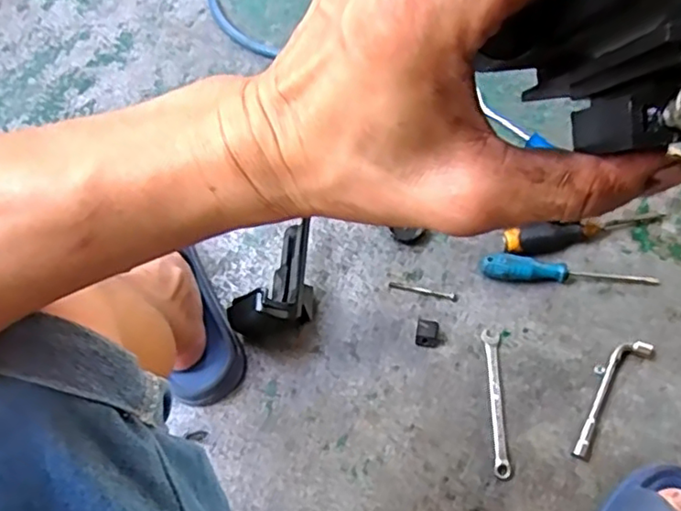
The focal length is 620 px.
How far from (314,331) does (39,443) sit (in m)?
0.473

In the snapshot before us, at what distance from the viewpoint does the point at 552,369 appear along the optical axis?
25.87 inches

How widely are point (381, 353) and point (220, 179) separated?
50.8 cm

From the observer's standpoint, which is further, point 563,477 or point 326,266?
point 326,266

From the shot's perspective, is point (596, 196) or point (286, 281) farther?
point (286, 281)

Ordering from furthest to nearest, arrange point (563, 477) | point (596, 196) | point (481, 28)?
point (563, 477) > point (596, 196) > point (481, 28)

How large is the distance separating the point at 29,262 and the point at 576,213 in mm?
172

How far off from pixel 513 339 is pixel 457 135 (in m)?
0.542

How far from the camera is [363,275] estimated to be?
2.369 feet

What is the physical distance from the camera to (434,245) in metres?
0.726

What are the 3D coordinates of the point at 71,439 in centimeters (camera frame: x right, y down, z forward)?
(-10.4, 7.1, 24.0)

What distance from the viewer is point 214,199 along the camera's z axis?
7.91 inches

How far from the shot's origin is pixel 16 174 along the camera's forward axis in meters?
0.202

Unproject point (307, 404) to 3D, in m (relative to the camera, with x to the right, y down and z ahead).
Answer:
(-0.036, 0.161, 0.665)

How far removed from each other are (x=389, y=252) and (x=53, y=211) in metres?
0.553

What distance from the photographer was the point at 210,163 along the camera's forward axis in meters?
0.197

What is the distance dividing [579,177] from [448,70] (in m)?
0.050

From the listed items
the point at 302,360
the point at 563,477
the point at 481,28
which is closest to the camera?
the point at 481,28

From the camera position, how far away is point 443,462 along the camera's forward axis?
62.8 centimetres

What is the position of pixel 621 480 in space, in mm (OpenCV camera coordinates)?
(282, 225, 605)

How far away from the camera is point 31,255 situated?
202 millimetres

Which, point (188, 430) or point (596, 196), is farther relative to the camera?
point (188, 430)

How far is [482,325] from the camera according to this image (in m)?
0.682
